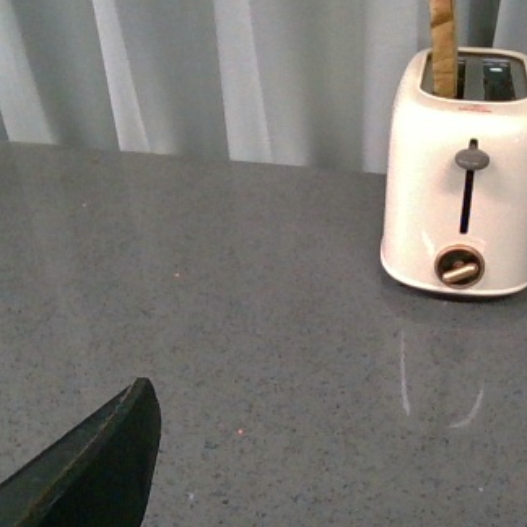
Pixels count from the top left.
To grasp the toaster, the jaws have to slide right.
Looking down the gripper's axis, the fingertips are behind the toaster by 0.36 m.
